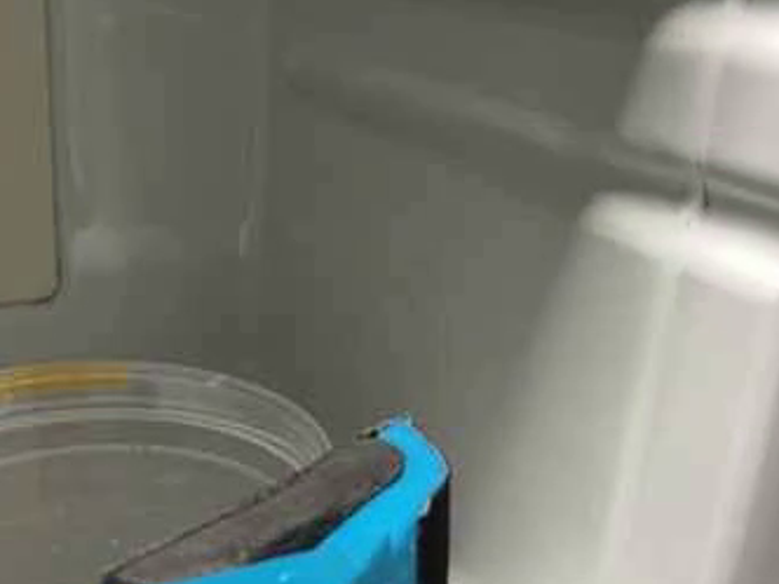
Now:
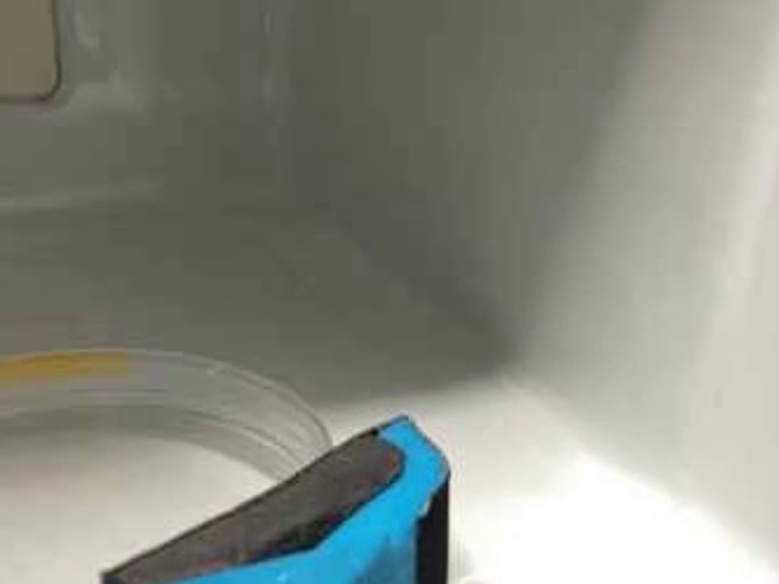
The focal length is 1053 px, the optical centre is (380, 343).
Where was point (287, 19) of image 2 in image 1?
[257, 244]
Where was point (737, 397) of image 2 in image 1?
out of view
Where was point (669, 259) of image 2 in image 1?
[571, 502]
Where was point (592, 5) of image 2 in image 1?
[508, 297]
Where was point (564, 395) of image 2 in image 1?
out of view
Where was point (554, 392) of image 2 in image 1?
out of view
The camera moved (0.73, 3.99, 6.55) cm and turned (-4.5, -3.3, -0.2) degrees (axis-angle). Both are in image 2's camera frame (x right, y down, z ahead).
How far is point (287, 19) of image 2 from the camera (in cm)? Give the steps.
Match in image 1: (257, 244)
Lens distortion: small
Without the rotation = (257, 244) rotated by (4.5, 3.3, 0.2) degrees = (318, 160)
Shift in y = 160 - 19 = 141 px
Pixels from centre = 160 - 343 = -183 px
Depth = (focal length * move down - pixels from centre * move ahead) / shift = (1053 * 3.99 - (-183) * 6.55) / 141 = (4201.47 - (-1198.65)) / 141 = 5400.12 / 141 = 38.3 cm
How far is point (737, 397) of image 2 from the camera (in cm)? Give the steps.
Match in image 1: out of view, so can't triangulate
Estimated depth: about 21.6 cm
